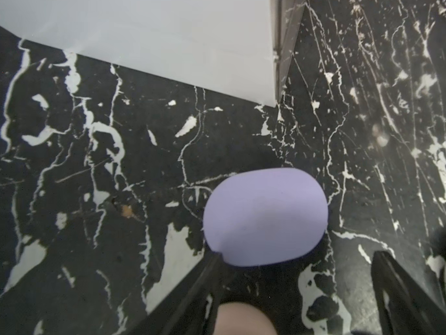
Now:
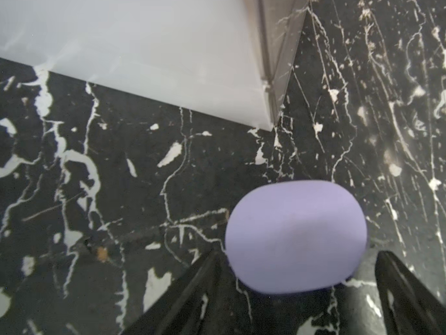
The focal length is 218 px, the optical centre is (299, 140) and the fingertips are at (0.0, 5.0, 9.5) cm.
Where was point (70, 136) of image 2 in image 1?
[97, 110]
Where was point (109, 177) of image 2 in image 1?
[132, 146]
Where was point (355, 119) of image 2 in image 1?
[347, 98]
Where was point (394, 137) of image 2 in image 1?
[381, 114]
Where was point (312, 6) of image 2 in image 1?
[309, 2]
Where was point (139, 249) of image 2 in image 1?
[160, 207]
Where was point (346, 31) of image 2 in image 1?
[339, 23]
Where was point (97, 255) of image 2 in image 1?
[122, 211]
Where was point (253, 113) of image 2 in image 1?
[259, 90]
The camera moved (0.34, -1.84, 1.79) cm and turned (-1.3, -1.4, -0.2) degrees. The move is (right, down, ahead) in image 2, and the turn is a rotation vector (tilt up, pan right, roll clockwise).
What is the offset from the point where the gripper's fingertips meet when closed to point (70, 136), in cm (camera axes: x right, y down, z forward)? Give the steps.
In image 1: (97, 110)
Lens distortion: small
Without the rotation = (97, 110) rotated by (1.3, 1.4, 0.2) degrees = (106, 105)
Shift in x = 106 - 70 = 36 px
Pixels from centre = 106 - 299 = -193 px
Depth = (focal length * move right - pixels from centre * move ahead) / shift = (218 * 0.34 - (-193) * 1.79) / 36 = (74.12 - (-345.47)) / 36 = 419.59 / 36 = 11.7 cm
Right of the camera = (x - centre x) * depth / focal length = (70 - 299) * 11.7 / 218 = -12.3 cm
Down from the camera = (y - centre y) * depth / focal length = (136 - 140) * 11.7 / 218 = -0.2 cm
From the fingertips = (right, down, depth) - fingertips = (-12.3, -0.2, 11.7) - (0.0, 5.0, 9.5) = (-12.3, -5.2, 2.2) cm
Between the fingers? no
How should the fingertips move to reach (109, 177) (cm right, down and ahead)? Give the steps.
In image 1: (132, 146)
Lens distortion: small
Without the rotation = (132, 146) rotated by (1.3, 1.4, 0.2) degrees = (140, 140)
Shift in y = 140 - 177 = -37 px
Pixels from centre = 140 - 140 = 0 px
Depth = (focal length * move down - pixels from centre * move ahead) / shift = (218 * (-1.84) - 0 * 1.79) / (-37) = (-401.12 - 0) / (-37) = -401.12 / (-37) = 10.8 cm
Right of the camera ≈ -9.5 cm
Down from the camera ≈ 1.7 cm
From the fingertips = (right, down, depth) - fingertips = (-9.5, 1.7, 10.8) - (0.0, 5.0, 9.5) = (-9.5, -3.3, 1.3) cm
Between the fingers? no
